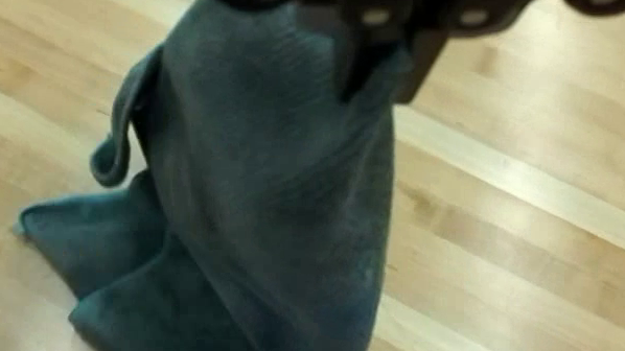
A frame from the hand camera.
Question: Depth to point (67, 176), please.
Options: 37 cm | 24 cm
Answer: 37 cm

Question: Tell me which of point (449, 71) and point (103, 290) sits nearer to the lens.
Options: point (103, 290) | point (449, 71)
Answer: point (103, 290)

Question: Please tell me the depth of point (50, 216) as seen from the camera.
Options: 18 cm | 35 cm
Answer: 35 cm

